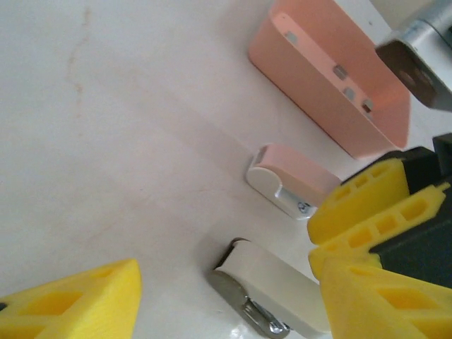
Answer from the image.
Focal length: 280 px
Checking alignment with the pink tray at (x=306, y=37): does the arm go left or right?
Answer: Right
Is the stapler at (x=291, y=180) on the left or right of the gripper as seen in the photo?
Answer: Right
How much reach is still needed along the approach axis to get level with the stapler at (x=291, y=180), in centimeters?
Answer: 9.6 centimeters
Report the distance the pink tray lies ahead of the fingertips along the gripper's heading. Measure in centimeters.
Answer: 29.6 centimeters
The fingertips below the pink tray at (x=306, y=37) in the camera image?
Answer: Yes
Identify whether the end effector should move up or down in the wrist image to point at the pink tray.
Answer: Up
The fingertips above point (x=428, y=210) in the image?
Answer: No
